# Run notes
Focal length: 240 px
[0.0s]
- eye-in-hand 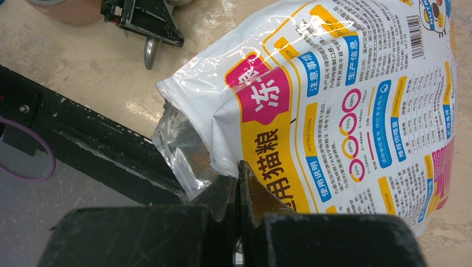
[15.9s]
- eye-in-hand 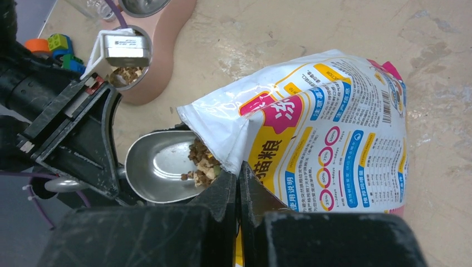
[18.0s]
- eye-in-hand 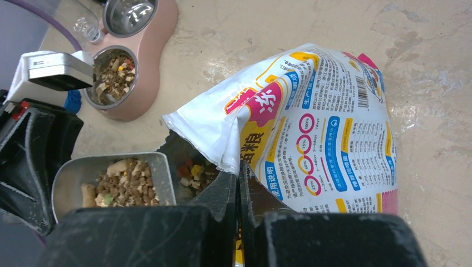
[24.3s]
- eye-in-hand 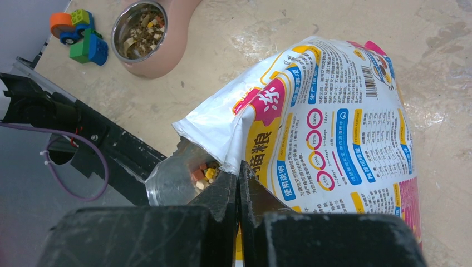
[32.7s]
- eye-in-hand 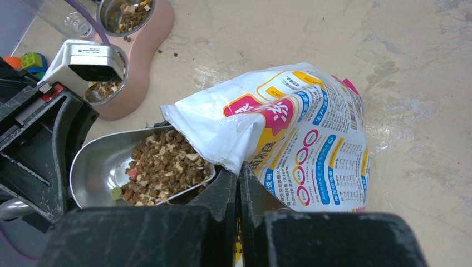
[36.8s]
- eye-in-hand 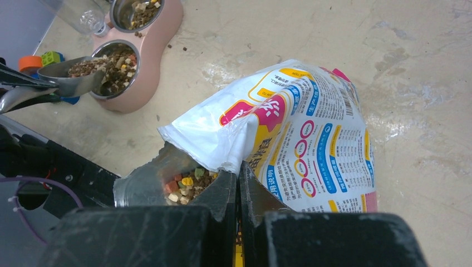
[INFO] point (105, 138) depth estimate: 0.52 m
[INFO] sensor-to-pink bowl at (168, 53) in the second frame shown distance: 0.48 m
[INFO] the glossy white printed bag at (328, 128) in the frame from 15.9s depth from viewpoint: 0.20 m
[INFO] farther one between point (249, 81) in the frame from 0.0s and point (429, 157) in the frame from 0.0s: point (429, 157) in the frame from 0.0s
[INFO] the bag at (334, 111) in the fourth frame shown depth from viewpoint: 0.22 m
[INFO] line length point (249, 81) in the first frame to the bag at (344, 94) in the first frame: 0.07 m
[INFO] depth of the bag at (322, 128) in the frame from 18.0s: 0.22 m
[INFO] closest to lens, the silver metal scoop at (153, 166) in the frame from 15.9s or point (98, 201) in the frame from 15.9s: the silver metal scoop at (153, 166) in the frame from 15.9s
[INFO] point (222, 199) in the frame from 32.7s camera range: 0.09 m
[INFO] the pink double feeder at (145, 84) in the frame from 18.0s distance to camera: 0.47 m
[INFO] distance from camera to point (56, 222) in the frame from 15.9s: 0.50 m
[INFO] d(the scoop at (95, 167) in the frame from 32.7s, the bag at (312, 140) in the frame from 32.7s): 0.22 m
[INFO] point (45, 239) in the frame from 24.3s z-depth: 0.52 m
